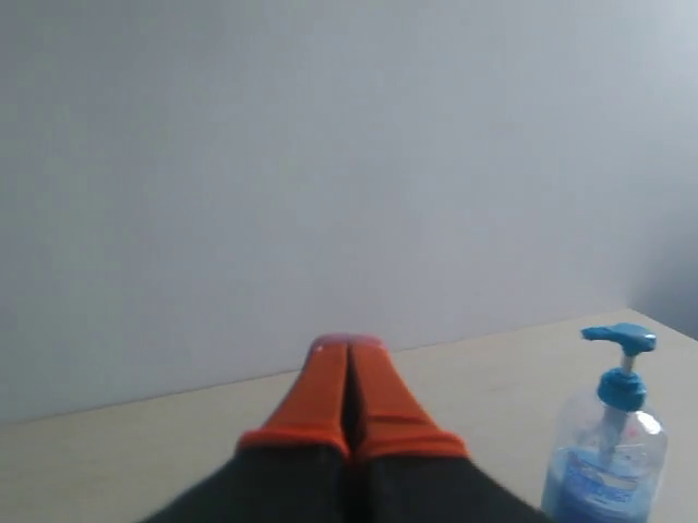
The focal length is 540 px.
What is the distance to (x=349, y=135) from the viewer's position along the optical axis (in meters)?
0.708

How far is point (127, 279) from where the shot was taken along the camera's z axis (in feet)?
2.120

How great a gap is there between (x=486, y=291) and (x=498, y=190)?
18.0cm

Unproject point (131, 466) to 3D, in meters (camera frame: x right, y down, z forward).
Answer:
(-0.239, 0.254, 0.599)

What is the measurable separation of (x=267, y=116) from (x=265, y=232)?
15.1 centimetres

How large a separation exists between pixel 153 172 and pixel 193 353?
0.251 metres

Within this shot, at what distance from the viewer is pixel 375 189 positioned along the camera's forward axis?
753 millimetres

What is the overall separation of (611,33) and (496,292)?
44.6cm

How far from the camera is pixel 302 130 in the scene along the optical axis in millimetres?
678

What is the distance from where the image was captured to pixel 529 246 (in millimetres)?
927

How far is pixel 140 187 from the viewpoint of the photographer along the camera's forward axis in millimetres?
618

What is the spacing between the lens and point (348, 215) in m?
0.749

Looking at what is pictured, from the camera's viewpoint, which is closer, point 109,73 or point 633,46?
point 109,73

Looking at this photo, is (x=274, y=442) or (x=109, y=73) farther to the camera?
(x=109, y=73)

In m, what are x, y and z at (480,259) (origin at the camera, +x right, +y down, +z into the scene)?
(0.219, 0.037, 0.887)

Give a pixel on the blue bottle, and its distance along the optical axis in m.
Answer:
(605, 459), 0.438 m

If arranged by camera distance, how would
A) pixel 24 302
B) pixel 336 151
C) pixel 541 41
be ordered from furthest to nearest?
pixel 541 41, pixel 336 151, pixel 24 302

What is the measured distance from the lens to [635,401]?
1.452ft
